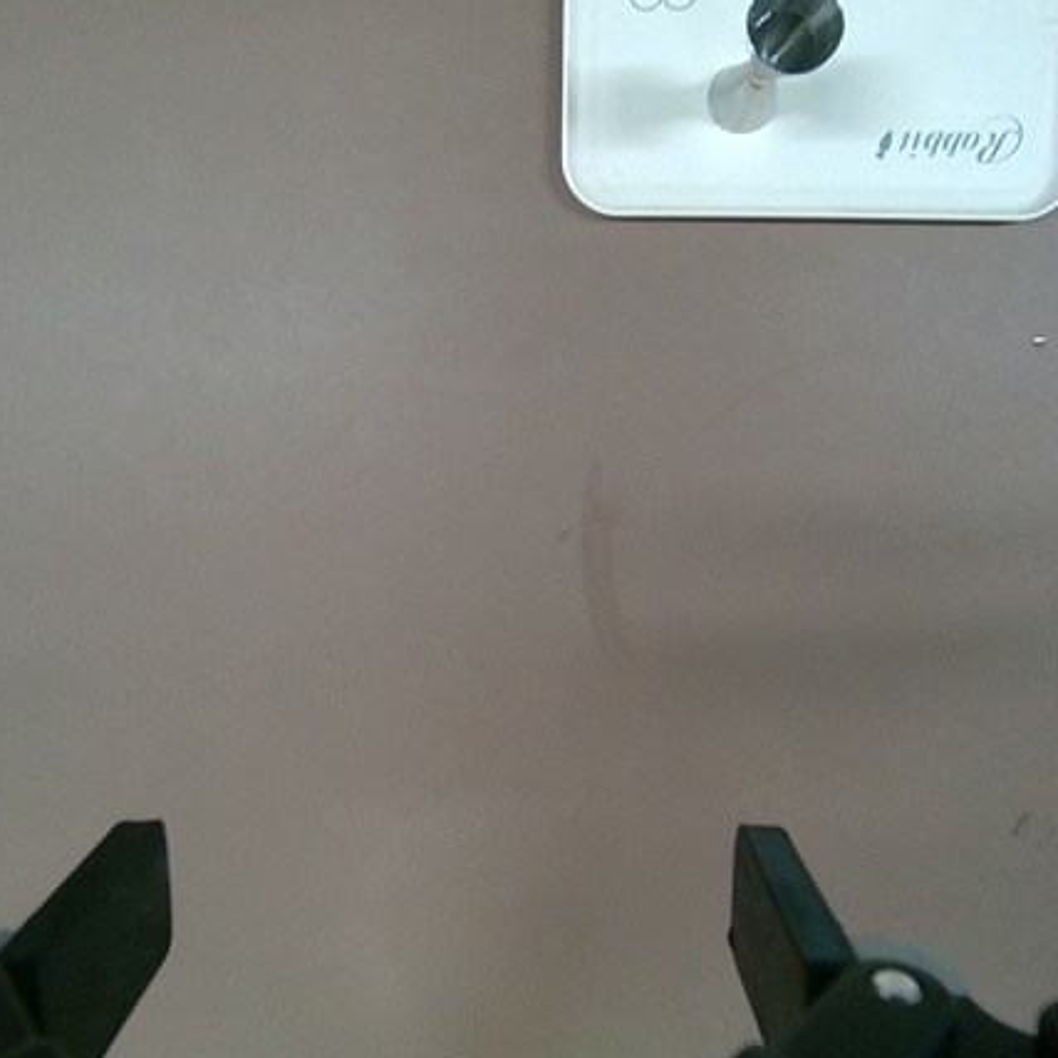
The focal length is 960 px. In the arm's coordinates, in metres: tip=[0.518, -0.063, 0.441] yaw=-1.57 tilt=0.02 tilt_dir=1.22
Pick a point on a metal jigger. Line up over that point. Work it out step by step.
Metal jigger: pixel (796, 21)
Going straight down, the gripper lands at: (508, 561)
Offset right in the picture ≈ 0.147 m
Offset up in the picture ≈ 0.273 m
Picture right, in the arm's axes = (cos(yaw), sin(yaw)) = (cos(-1.57), sin(-1.57)) = (0.001, -1.000)
Picture up, in the arm's axes = (-sin(yaw), cos(yaw)) = (1.000, 0.001)
Move = offset right × picture right + offset up × picture up = 0.147 × (0.001, -1.000) + 0.273 × (1.000, 0.001) = (0.273, -0.147) m
Goal = tip + move = (0.518, -0.063) + (0.273, -0.147) = (0.791, -0.210) m
Length of the move = √(0.273² + (-0.147)²) = 0.310 m
Lined up already (within 0.02 m)? 0.310 ≥ 0.02, so no
